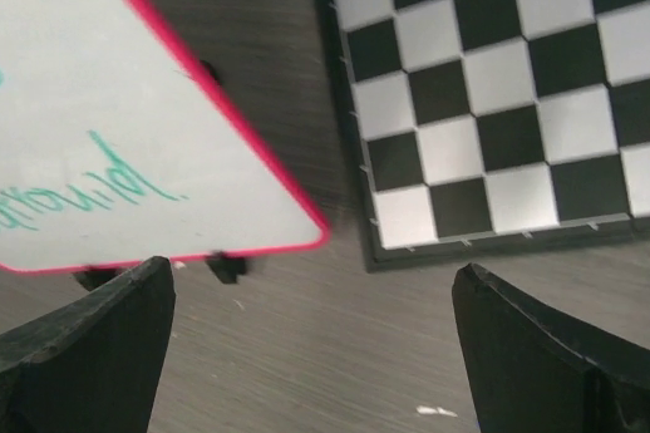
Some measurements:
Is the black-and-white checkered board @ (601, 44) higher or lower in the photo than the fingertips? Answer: higher
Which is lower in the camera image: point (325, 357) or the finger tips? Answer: point (325, 357)
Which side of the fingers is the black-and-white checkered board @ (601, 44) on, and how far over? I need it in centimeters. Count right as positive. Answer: 15.1
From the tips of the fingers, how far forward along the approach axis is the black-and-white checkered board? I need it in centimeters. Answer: 16.7
